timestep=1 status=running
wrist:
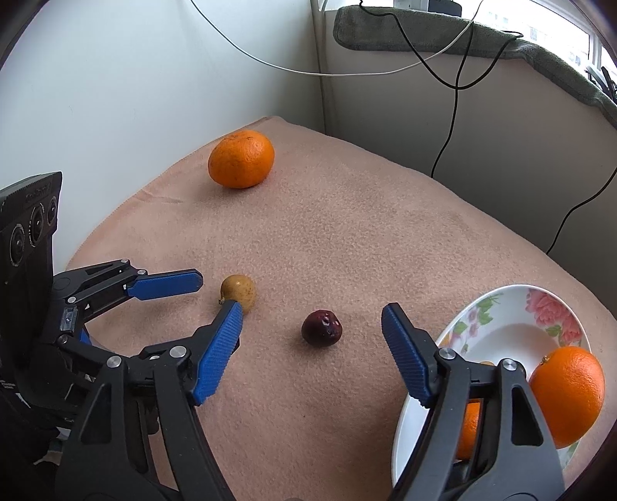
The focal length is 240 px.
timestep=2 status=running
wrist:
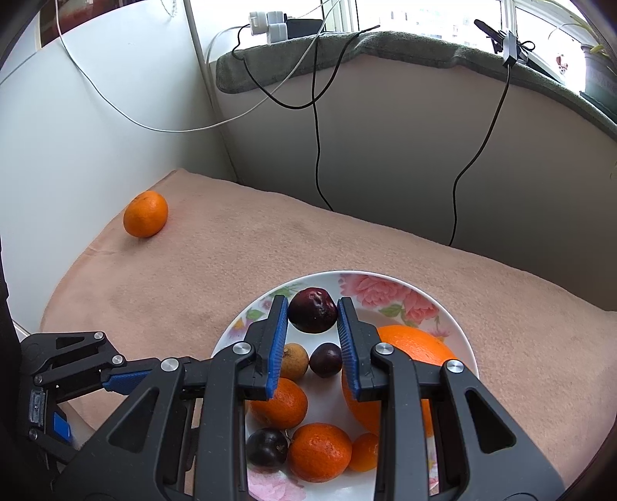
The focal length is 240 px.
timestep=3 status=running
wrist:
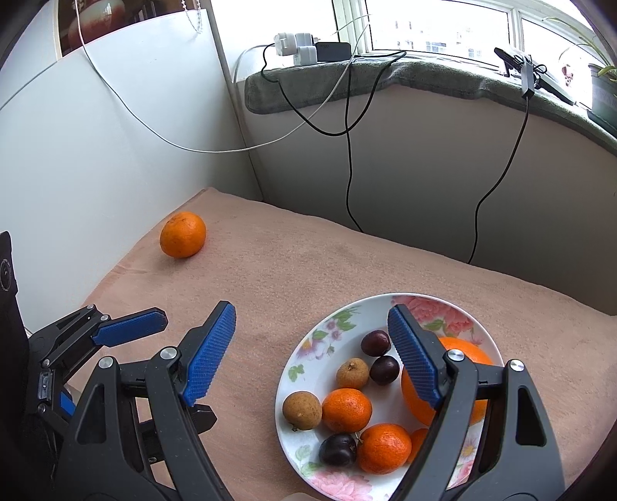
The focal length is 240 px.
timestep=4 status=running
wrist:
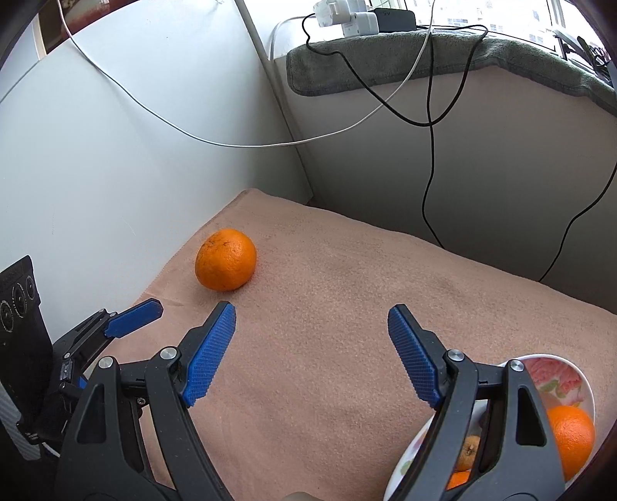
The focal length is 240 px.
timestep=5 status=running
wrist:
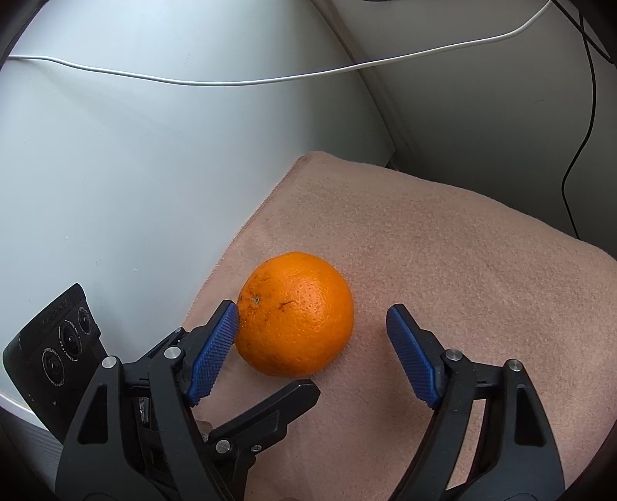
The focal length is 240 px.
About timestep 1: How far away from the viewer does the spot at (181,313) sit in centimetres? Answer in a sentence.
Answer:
The image puts the spot at (181,313) at a depth of 16.6cm.
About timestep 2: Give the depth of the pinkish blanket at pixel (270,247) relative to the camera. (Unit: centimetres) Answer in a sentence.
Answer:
The range from the camera to the pinkish blanket at pixel (270,247) is 24.4cm.
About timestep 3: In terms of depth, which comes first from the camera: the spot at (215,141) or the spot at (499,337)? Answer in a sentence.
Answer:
Of the spot at (215,141) and the spot at (499,337), the shallower in depth is the spot at (499,337).
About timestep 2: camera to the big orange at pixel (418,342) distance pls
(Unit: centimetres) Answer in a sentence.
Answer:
The big orange at pixel (418,342) appears at a camera distance of 10.3cm.
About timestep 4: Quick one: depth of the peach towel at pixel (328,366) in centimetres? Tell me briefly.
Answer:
The peach towel at pixel (328,366) sits 17.6cm from the camera.
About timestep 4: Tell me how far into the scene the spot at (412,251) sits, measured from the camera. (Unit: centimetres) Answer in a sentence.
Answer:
The estimated depth of the spot at (412,251) from the camera is 22.1cm.
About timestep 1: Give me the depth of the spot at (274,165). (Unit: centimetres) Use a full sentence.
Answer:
The distance between the camera and the spot at (274,165) comes out to 27.1cm.
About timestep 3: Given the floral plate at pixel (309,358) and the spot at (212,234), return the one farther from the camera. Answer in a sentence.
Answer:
Looking at the floral plate at pixel (309,358) and the spot at (212,234), the one further back is the spot at (212,234).
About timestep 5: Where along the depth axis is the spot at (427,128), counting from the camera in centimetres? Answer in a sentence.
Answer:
The estimated depth of the spot at (427,128) from the camera is 25.2cm.
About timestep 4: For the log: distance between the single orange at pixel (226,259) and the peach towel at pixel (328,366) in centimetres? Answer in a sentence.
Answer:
The peach towel at pixel (328,366) lies at a distance from the single orange at pixel (226,259) of about 14.1cm.
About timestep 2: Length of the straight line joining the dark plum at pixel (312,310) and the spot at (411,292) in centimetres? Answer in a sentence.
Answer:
The real-world distance between the dark plum at pixel (312,310) and the spot at (411,292) is approximately 8.5cm.
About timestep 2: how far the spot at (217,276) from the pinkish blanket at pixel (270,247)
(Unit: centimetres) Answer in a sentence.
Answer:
Going straight from the spot at (217,276) to the pinkish blanket at pixel (270,247) covers 6.3cm.
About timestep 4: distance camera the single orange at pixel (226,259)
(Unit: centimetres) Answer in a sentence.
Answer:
The estimated depth of the single orange at pixel (226,259) from the camera is 23.0cm.
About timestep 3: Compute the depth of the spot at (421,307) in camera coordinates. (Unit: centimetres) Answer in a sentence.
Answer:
The distance from the camera to the spot at (421,307) is 18.1cm.
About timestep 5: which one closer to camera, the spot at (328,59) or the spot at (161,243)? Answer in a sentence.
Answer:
Out of the spot at (328,59) and the spot at (161,243), closest to the camera is the spot at (161,243).
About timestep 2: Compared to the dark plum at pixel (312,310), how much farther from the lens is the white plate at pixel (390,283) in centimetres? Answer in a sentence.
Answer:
Seen from the camera, the white plate at pixel (390,283) lies further off than the dark plum at pixel (312,310) by about 5.4cm.
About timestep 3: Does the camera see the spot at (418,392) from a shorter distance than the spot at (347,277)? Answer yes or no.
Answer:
yes
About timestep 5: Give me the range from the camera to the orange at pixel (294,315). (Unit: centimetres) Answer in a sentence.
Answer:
Relative to the camera, the orange at pixel (294,315) sits at a depth of 10.0cm.
